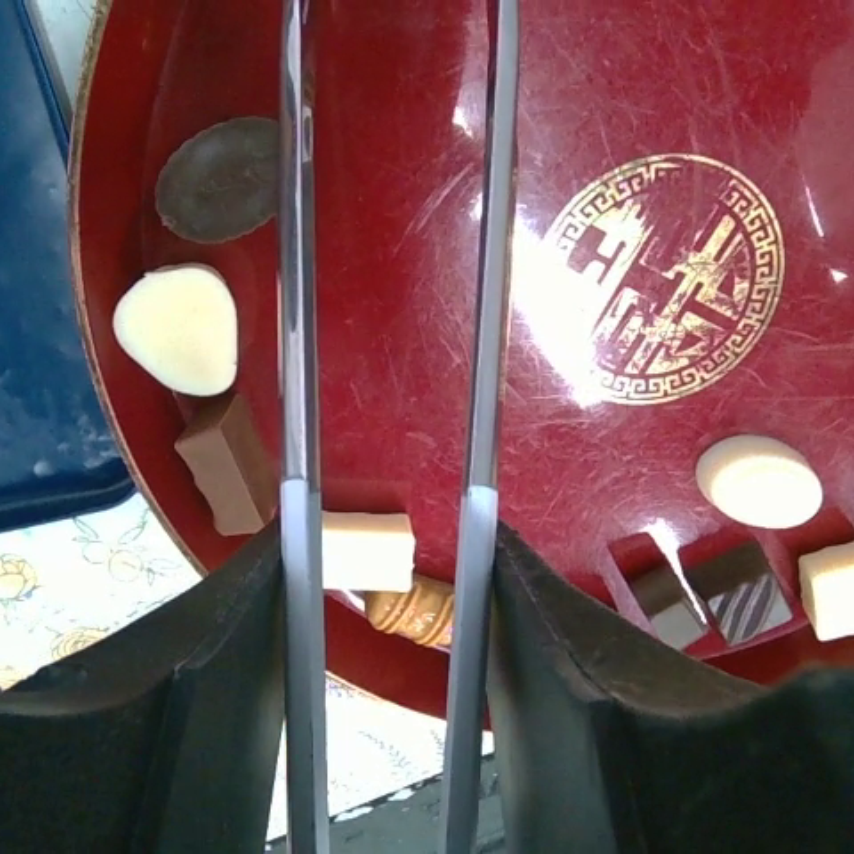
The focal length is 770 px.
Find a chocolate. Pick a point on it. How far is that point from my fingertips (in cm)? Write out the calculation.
Where the fingertips would meet: at (391, 532), depth ≈ 14.9 cm
Chocolate: at (223, 452), depth ≈ 20.8 cm
Ahead = object depth - fingertip depth = 20.8 - 14.9 = 5.9 cm
Right of the fingertips ≈ -4.7 cm
Down from the fingertips ≈ -1.4 cm
Straight-line distance = √(ahead² + right² + down²) = √(5.9² + (-4.7)² + (-1.4)²) = 7.7 cm
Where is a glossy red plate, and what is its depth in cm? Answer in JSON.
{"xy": [829, 262], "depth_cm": 21.0}
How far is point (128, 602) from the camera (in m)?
0.257
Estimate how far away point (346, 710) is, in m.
0.283
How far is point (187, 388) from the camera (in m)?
0.201
